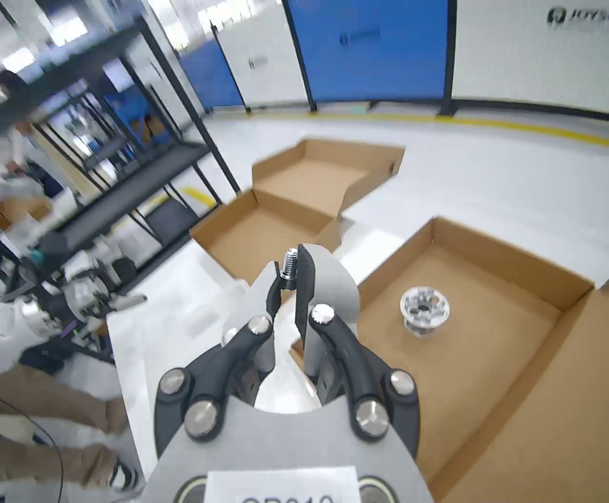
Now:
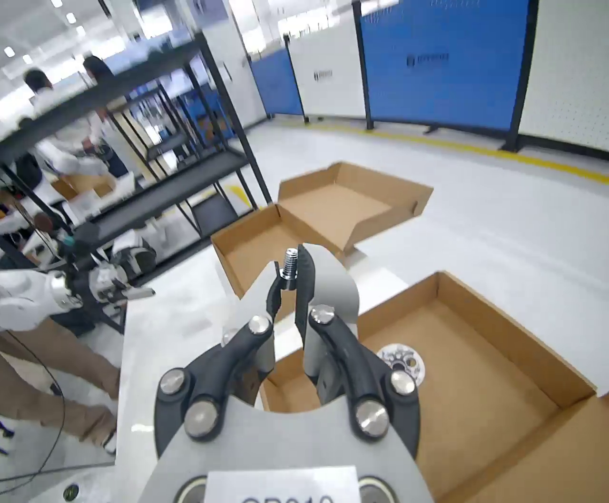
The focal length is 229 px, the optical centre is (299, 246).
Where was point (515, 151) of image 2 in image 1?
[450, 115]
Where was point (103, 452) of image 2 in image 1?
[110, 493]
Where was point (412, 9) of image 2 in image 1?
out of view
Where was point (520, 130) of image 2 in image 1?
[453, 95]
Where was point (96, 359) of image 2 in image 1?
[77, 401]
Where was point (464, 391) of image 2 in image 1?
[479, 315]
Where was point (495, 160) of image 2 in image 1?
[435, 125]
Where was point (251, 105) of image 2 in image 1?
hidden
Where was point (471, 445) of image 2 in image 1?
[500, 358]
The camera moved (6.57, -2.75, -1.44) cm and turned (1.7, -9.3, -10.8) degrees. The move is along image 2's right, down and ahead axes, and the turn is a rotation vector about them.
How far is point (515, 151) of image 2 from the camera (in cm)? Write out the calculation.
Match in image 1: (450, 115)
Lens distortion: too large to triangulate
Estimated depth: about 146.0 cm
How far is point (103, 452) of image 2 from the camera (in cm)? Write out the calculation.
Match in image 1: (110, 493)
Lens distortion: too large to triangulate
Estimated depth: about 84.0 cm
